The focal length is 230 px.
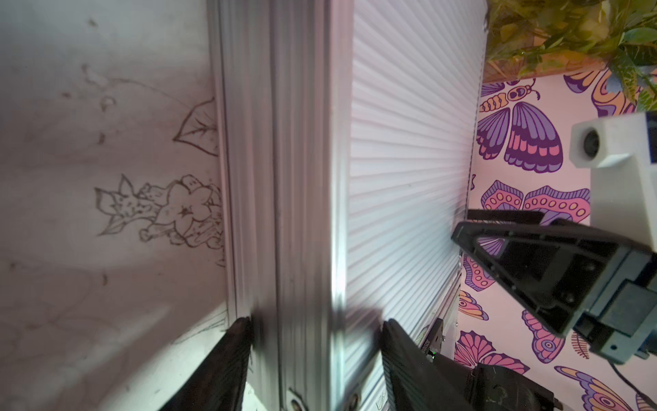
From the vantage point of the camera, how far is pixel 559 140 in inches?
17.70

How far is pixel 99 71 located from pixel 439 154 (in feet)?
0.460

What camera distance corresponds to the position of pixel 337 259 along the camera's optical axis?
0.070 metres

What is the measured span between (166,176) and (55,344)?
5.6 centimetres

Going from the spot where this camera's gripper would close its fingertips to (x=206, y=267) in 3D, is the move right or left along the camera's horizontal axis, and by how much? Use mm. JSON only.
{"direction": "left", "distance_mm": 48}

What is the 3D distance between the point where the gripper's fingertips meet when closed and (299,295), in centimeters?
2.8

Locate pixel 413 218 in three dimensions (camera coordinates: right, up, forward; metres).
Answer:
(0.044, -0.007, 0.105)

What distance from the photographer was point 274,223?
81mm

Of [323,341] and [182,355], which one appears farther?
[182,355]

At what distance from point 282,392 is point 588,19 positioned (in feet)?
1.534

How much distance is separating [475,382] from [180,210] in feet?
1.462

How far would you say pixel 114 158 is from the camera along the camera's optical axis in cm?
7.3

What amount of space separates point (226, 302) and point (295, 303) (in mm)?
47

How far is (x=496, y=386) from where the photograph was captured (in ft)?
1.021

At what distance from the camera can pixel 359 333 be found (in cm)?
8.5

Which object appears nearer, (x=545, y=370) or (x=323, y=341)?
(x=323, y=341)

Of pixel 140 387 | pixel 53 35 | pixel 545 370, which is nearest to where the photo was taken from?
pixel 53 35

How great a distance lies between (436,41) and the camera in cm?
9.8

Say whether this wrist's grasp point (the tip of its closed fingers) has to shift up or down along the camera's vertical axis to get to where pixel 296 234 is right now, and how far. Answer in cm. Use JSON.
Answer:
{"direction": "up", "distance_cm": 4.0}

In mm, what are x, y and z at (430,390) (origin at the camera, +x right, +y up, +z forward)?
(31, -49, 64)

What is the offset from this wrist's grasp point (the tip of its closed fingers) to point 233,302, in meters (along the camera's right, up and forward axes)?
(-0.038, 0.008, 0.009)

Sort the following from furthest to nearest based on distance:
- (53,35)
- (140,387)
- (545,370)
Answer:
1. (545,370)
2. (140,387)
3. (53,35)

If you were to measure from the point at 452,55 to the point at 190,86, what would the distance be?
0.126 meters

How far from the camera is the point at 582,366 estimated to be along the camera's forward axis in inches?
18.73

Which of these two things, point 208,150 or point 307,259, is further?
point 208,150

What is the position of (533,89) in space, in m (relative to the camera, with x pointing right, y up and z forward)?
(0.435, 0.212, 0.462)

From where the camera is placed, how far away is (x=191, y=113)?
88 mm
